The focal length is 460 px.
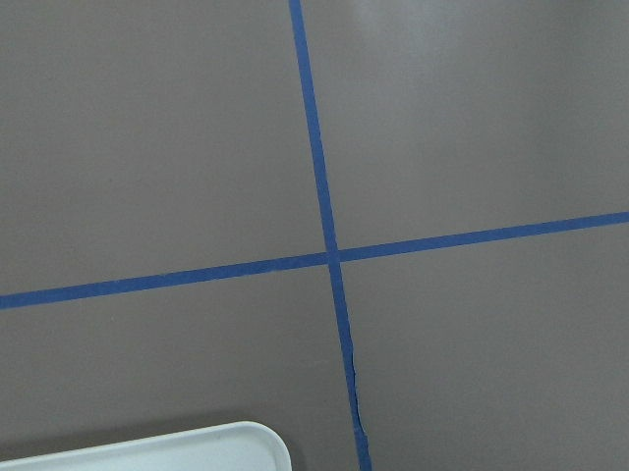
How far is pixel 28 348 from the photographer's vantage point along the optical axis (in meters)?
0.328

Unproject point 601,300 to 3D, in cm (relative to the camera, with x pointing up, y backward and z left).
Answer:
(-5.6, -41.0, -25.8)

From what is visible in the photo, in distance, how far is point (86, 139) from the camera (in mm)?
352

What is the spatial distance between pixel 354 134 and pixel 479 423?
0.262 meters

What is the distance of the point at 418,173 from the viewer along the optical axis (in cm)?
39.5

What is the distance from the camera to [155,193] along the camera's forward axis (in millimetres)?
356

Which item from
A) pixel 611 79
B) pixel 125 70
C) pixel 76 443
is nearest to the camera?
pixel 76 443

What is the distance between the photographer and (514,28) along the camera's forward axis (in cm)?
42.9

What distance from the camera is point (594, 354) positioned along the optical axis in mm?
402

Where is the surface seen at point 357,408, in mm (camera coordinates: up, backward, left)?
(-135, -362, -33)

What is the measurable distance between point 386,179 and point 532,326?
17.9cm

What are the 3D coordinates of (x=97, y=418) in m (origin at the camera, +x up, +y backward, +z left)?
(-0.131, -0.330, 0.157)

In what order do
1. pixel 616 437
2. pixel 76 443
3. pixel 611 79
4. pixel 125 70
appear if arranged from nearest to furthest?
1. pixel 76 443
2. pixel 125 70
3. pixel 616 437
4. pixel 611 79

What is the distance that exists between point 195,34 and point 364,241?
0.724 feet

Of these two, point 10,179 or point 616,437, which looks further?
point 616,437

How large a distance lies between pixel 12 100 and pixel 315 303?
28.1 centimetres

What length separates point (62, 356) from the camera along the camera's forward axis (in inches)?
13.03

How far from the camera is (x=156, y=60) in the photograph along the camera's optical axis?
36.9 centimetres

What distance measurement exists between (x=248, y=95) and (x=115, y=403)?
259mm

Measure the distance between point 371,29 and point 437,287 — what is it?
0.233 meters

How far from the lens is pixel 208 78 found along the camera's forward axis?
374 mm

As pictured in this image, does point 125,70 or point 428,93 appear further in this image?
point 428,93
